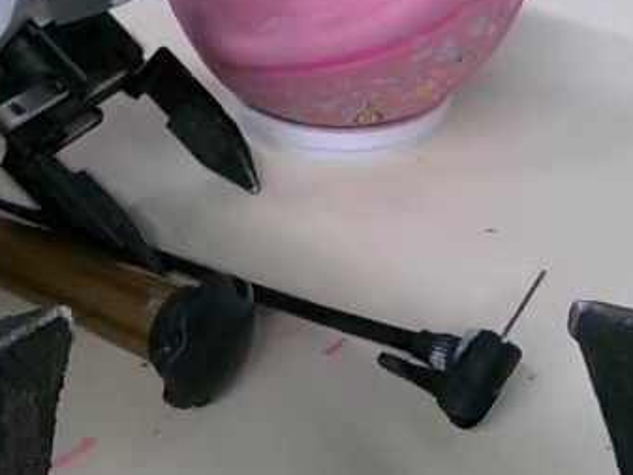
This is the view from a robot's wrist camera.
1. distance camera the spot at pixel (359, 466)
Roughly 0.227 meters from the viewpoint.
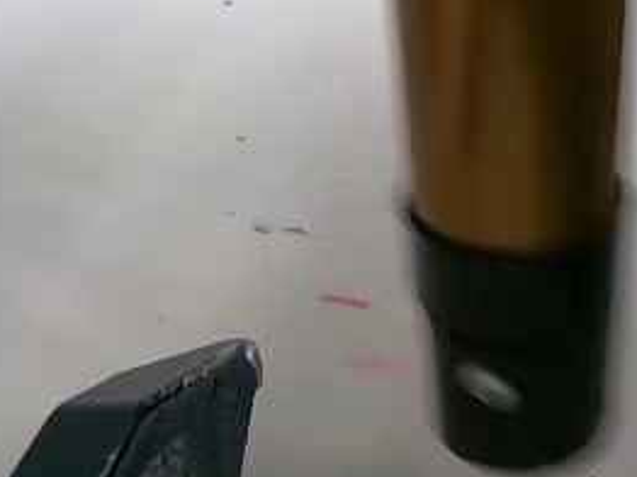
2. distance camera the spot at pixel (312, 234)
Roughly 0.237 meters from the viewpoint.
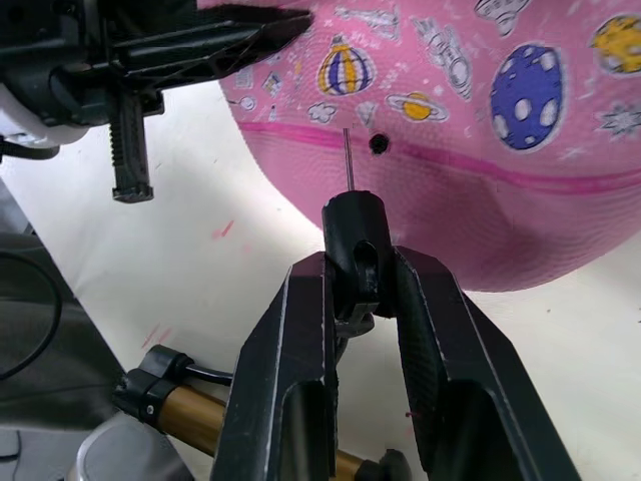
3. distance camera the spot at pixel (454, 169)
Roughly 0.119 meters from the viewpoint.
